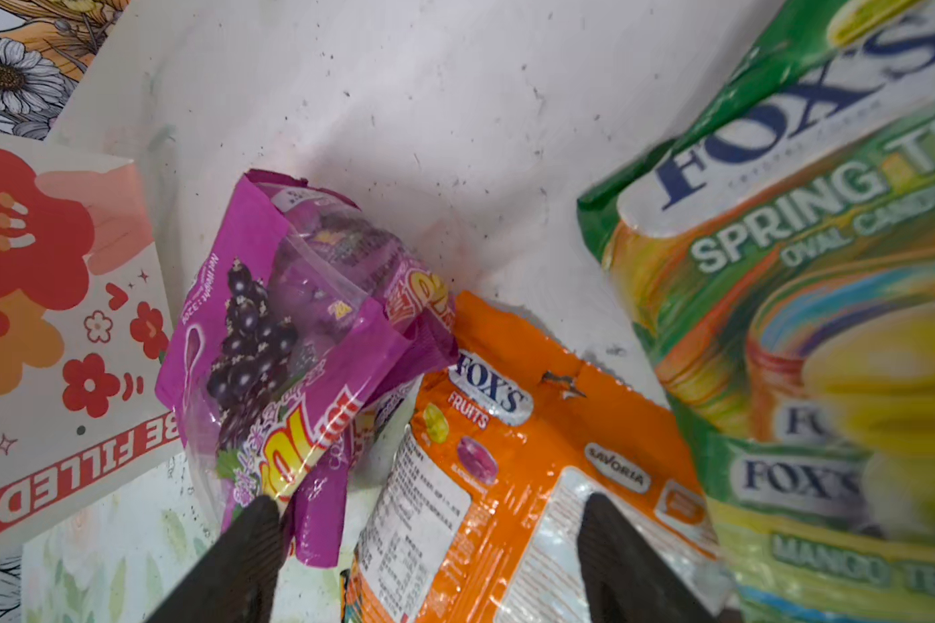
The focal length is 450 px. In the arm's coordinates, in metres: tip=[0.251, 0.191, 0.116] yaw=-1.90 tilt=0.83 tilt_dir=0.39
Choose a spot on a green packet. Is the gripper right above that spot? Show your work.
Green packet: at (839, 248)
Spot straight below the gripper: (555, 439)
Offset right in the picture ≈ 0.079 m
Offset up in the picture ≈ 0.056 m
Picture right, in the arm's axes = (cos(yaw), sin(yaw)) = (cos(-1.90), sin(-1.90)) = (-0.323, -0.946)
Picture up, in the arm's axes = (-sin(yaw), cos(yaw)) = (0.946, -0.323)
Move = offset right × picture right + offset up × picture up = 0.079 × (-0.323, -0.946) + 0.056 × (0.946, -0.323) = (0.027, -0.093) m
New position = tip + move = (0.251, 0.191) + (0.027, -0.093) = (0.278, 0.098) m
Distance to move = √(0.027² + (-0.093)²) = 0.097 m
Lined up (within 0.02 m)? 0.097 ≥ 0.02, so no
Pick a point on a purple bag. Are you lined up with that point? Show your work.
Purple bag: at (317, 315)
Spot straight below the gripper: (555, 439)
Offset right in the picture ≈ -0.077 m
Offset up in the picture ≈ 0.041 m
Picture right, in the arm's axes = (cos(yaw), sin(yaw)) = (cos(-1.90), sin(-1.90)) = (-0.323, -0.946)
Picture up, in the arm's axes = (-sin(yaw), cos(yaw)) = (0.946, -0.323)
Move = offset right × picture right + offset up × picture up = -0.077 × (-0.323, -0.946) + 0.041 × (0.946, -0.323) = (0.064, 0.060) m
New position = tip + move = (0.251, 0.191) + (0.064, 0.060) = (0.315, 0.251) m
Distance to move = √(0.064² + 0.060²) = 0.088 m
Lined up (within 0.02 m)? 0.088 ≥ 0.02, so no
